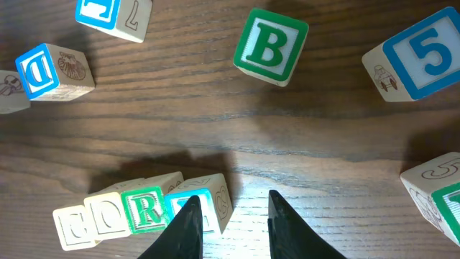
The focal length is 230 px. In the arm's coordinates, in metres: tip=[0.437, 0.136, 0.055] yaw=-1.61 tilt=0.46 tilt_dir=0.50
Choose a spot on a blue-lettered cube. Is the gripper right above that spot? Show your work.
Blue-lettered cube: pixel (118, 17)
Going straight down, the gripper lands at: (251, 177)
Offset right in the picture ≈ -0.074 m
Offset up in the picture ≈ 0.098 m
Picture right, in the arm's axes = (cos(yaw), sin(yaw)) = (cos(-1.61), sin(-1.61)) = (-0.039, -0.999)
Picture up, in the arm's axes = (-sin(yaw), cos(yaw)) = (0.999, -0.039)
Move = offset right × picture right + offset up × picture up = -0.074 × (-0.039, -0.999) + 0.098 × (0.999, -0.039) = (0.101, 0.070) m
Target = tip + move = (0.437, 0.136) + (0.101, 0.070) = (0.538, 0.206) m
Length of the move = √(0.101² + 0.070²) = 0.123 m
Lined up (within 0.02 m)? 0.123 ≥ 0.02, so no
